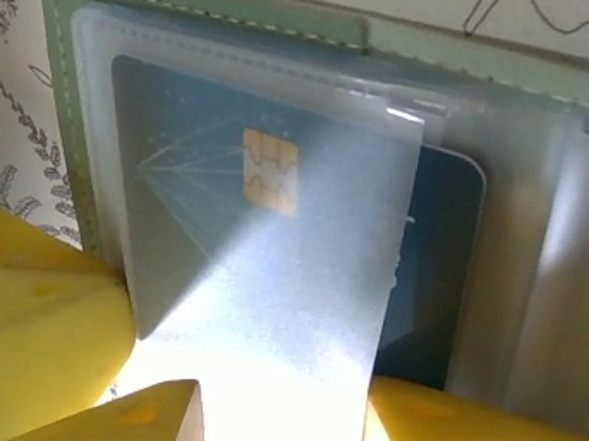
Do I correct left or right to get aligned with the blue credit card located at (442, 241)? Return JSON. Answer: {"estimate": "right"}
